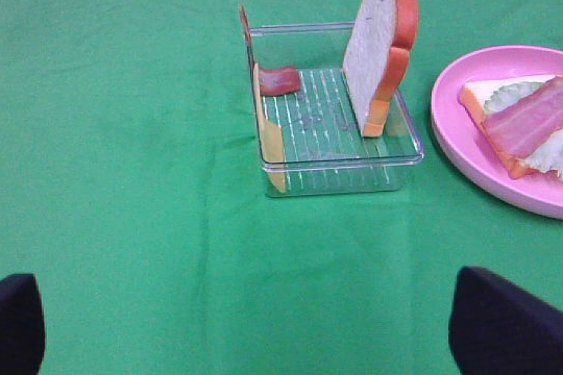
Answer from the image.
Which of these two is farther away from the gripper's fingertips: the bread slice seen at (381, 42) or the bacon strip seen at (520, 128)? the bacon strip
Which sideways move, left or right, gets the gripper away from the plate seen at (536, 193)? left
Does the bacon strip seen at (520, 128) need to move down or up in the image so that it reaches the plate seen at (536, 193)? down
